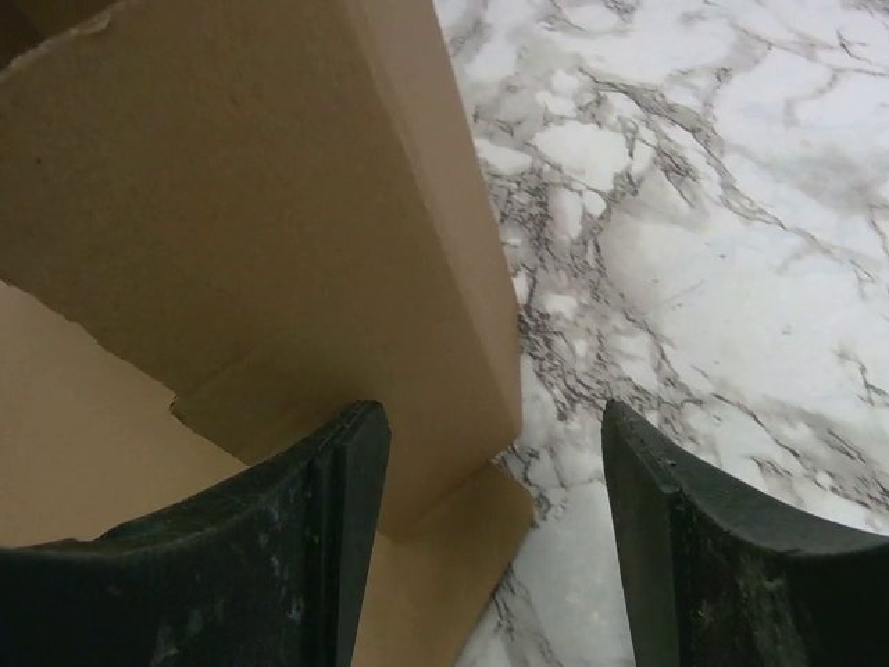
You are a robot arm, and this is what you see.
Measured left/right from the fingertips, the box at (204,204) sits 0.043 meters left.
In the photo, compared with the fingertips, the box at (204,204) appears higher.
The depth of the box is 0.094 meters.
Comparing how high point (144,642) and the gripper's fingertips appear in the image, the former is lower.
